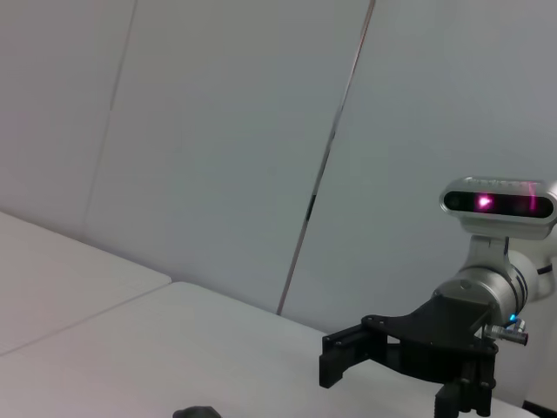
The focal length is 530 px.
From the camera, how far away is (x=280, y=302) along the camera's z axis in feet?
2.61

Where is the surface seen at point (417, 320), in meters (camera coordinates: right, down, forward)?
(0.100, 0.076, 0.370)

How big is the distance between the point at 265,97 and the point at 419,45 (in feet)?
0.72

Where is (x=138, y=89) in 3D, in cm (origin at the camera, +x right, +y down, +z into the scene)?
(-20.5, -18.8, 81.7)

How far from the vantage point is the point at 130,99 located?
0.82m

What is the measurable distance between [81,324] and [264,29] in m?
0.47

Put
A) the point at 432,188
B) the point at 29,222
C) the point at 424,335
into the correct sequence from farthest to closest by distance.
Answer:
the point at 29,222 → the point at 432,188 → the point at 424,335

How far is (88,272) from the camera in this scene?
74.8 cm

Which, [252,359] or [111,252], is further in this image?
[111,252]

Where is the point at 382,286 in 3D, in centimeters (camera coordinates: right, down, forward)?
(15.5, 10.7, 75.3)

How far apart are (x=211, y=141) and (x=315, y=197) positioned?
0.18 metres

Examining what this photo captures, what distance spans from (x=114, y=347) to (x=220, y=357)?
11.9cm

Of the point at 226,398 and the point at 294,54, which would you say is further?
the point at 294,54

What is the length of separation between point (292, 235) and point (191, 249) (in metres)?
0.16

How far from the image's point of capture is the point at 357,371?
679 mm

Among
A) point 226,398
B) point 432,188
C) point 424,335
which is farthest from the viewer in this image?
point 432,188

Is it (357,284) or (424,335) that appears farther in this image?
(357,284)

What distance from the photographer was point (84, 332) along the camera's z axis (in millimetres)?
579

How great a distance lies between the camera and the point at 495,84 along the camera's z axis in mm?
691

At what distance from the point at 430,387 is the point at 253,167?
0.39 metres

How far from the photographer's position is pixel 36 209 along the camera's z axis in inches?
34.76

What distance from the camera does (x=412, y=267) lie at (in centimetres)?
74.0

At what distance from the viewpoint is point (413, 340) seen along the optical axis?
0.34 m
